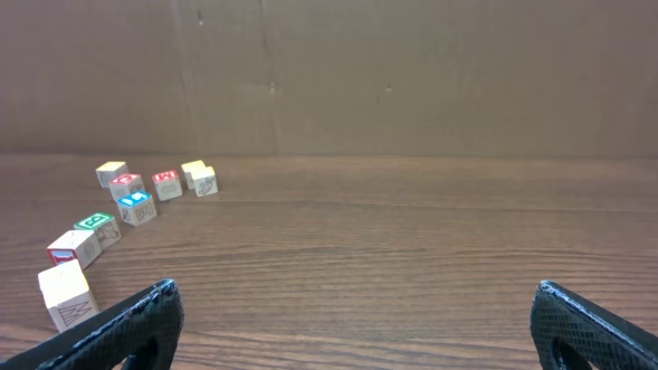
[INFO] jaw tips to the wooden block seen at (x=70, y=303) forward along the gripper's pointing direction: 15.5 cm
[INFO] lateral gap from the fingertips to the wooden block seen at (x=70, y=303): Left: 24.1 cm
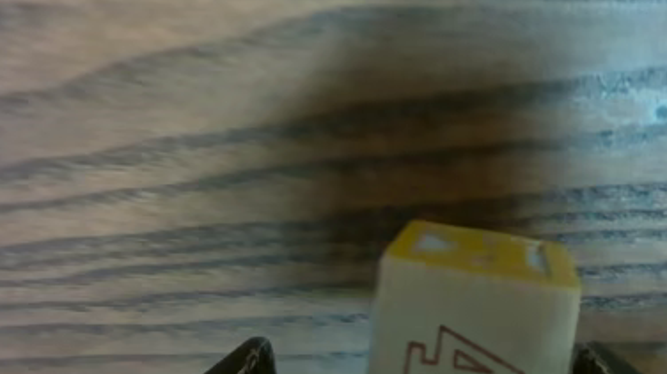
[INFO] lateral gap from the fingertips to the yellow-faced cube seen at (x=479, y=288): Right: 0.9 cm
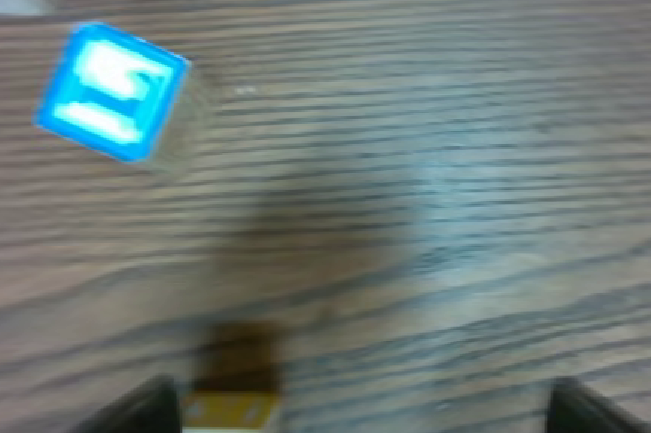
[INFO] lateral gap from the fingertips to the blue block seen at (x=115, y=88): Left: 6.3 cm
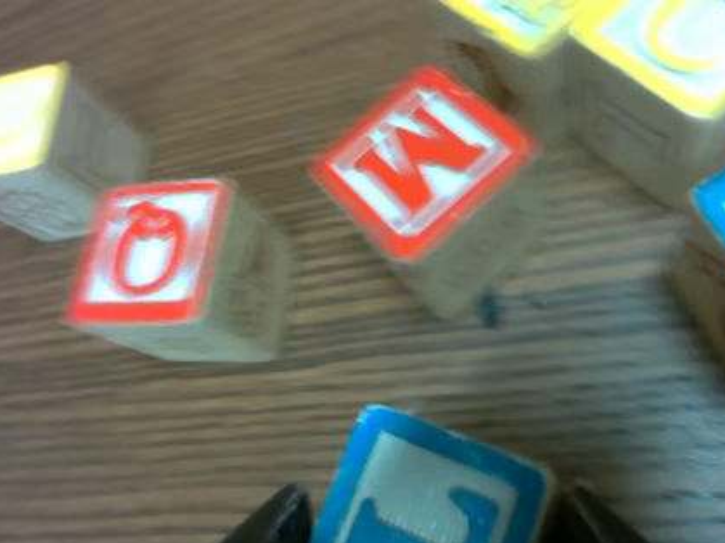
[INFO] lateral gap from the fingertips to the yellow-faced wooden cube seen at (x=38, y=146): Left: 9.0 cm
